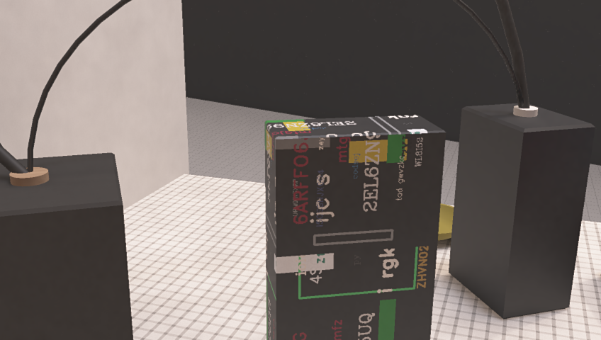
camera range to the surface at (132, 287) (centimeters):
51.6
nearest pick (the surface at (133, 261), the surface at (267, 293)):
surface at (267, 293)
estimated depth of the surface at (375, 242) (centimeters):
33.7
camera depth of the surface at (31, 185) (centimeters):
37.3
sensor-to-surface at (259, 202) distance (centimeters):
70.0
